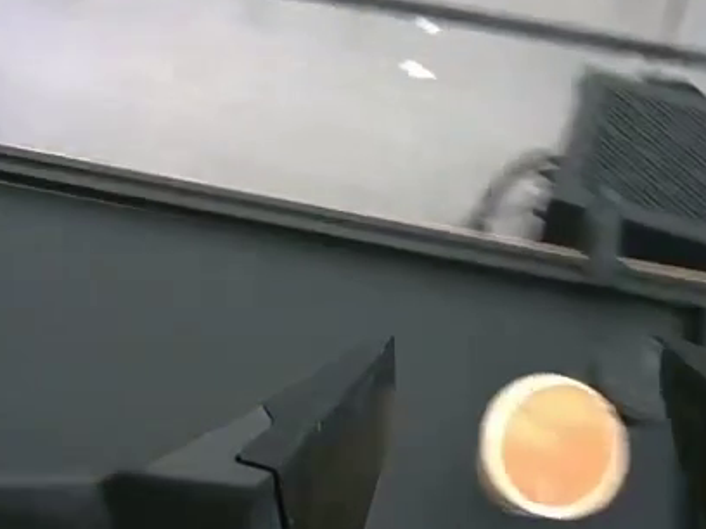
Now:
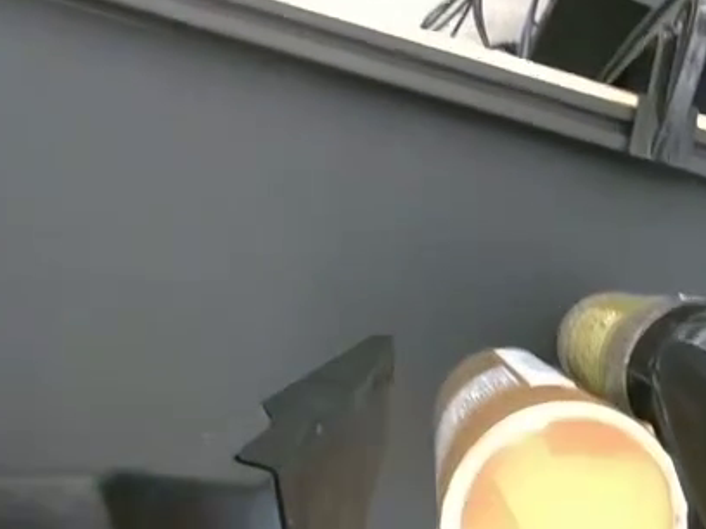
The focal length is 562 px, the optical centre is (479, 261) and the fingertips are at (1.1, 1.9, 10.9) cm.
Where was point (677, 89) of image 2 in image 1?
[602, 243]
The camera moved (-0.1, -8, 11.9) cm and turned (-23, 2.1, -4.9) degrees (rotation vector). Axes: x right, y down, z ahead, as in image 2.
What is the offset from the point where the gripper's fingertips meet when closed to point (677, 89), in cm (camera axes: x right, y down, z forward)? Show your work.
Match in image 1: (602, 243)
Lens distortion: small
Corrected for the turn = (602, 243) rotated by (23, -2.1, 4.9) degrees = (603, 14)
Disparity in y = 14 - 89 = -75 px
Pixels from centre = 14 - 261 = -247 px
Depth = (focal length * move down - pixels from centre * move ahead) / disparity = (562 * (-8) - (-247) * 11.9) / (-75) = (-4496 - (-2939.3)) / (-75) = -1556.7 / (-75) = 20.8 cm
Right of the camera = (x - centre x) * depth / focal length = (677 - 479) * 20.8 / 562 = 7.3 cm
Down from the camera = (y - centre y) * depth / focal length = (89 - 261) * 20.8 / 562 = -6.4 cm
From the fingertips = (right, down, depth) - fingertips = (7.3, -6.4, 20.8) - (1.1, 1.9, 10.9) = (6.2, -8.3, 9.9) cm
Between the fingers? no
